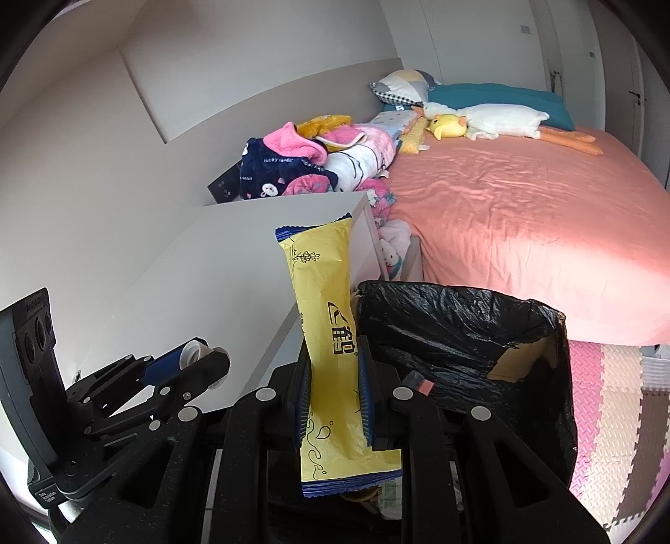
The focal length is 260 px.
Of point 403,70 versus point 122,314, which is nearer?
point 122,314

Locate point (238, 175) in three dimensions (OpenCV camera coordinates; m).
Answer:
(-0.299, -0.328, 0.707)

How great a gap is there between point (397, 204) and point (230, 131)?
23.15 inches

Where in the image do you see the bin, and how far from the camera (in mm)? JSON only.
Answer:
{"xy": [461, 318], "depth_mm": 327}

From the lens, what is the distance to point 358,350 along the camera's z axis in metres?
0.105

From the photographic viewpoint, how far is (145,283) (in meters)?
0.458

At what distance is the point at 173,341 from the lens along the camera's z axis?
0.302m

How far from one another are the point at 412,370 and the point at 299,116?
0.993m

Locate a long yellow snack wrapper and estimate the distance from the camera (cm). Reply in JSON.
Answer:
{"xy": [325, 301], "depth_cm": 11.4}

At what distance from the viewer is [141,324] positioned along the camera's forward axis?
0.360 meters

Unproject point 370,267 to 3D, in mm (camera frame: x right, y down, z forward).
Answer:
(62, -25, 447)

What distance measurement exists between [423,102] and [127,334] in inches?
73.39

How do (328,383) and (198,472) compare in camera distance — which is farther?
(328,383)

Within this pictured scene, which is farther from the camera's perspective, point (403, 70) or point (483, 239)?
point (403, 70)

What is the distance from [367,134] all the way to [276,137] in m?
0.389

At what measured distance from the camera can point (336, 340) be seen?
0.347ft

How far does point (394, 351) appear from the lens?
1.508ft

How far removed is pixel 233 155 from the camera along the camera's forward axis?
0.685m

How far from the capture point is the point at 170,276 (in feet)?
1.406
